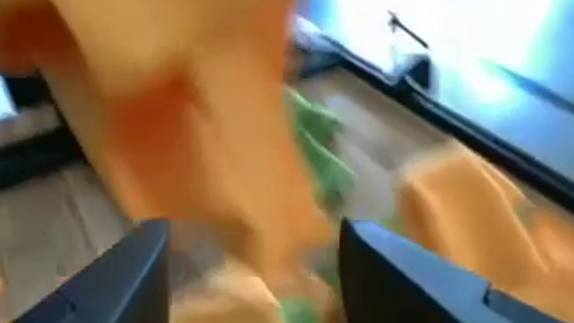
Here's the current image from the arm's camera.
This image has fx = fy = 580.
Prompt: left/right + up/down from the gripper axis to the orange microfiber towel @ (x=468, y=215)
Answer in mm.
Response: right by 193 millimetres, down by 158 millimetres

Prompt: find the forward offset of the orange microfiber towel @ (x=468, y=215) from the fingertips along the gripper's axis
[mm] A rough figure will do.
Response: 309 millimetres

